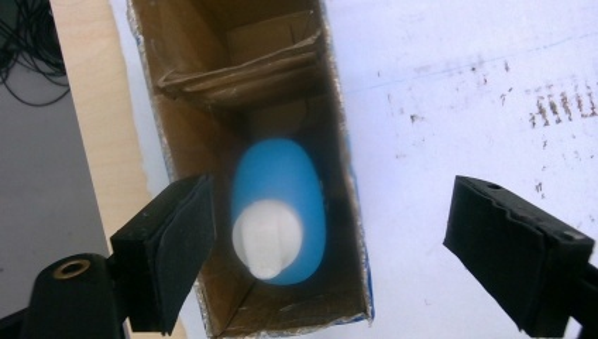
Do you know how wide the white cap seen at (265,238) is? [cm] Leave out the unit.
3.2
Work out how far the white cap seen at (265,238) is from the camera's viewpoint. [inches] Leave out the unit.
5.3
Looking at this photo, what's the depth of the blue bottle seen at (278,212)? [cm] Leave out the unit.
14.1
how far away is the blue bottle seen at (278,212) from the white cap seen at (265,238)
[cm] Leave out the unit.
1.3
